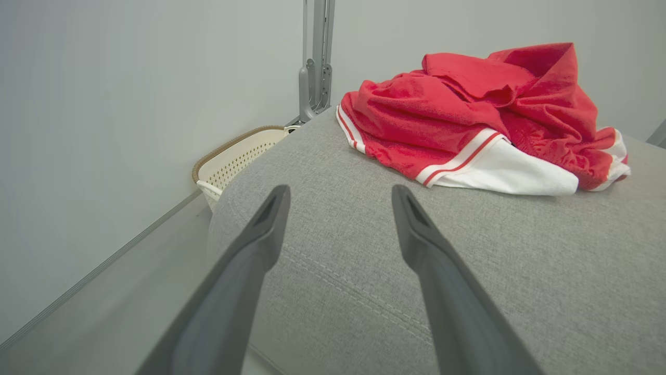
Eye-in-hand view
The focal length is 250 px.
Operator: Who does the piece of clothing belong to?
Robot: The photo can't tell me who owns it.
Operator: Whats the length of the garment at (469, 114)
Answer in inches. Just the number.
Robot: 10.3
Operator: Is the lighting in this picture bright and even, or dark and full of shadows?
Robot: Bright and fairly even
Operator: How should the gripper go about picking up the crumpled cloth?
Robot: Pinch a raised fold of the fabric and lift it slowly so it doesn't snag.
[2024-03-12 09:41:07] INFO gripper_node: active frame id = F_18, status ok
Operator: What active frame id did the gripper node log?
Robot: F_18
